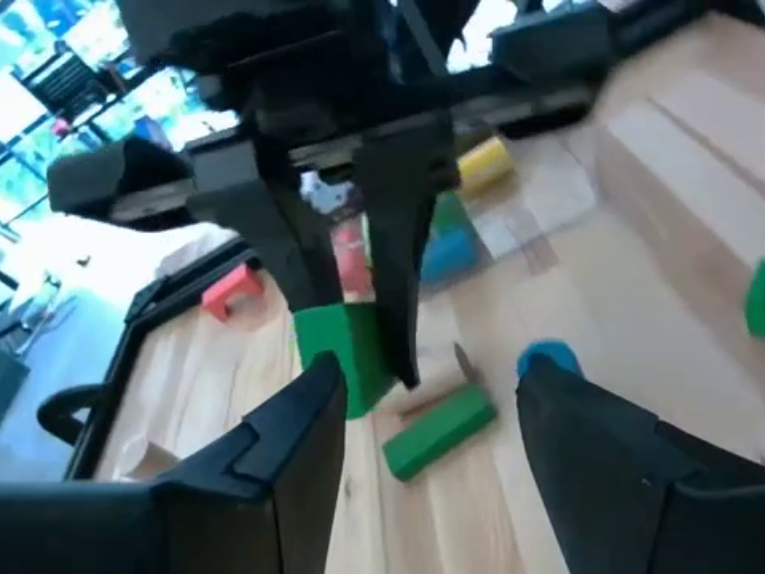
- the blue block at 450,254 depth estimate (centimeters): 41
- sideways alignment to the blue block at 450,254 (centimeters; use signs: + is right): +4
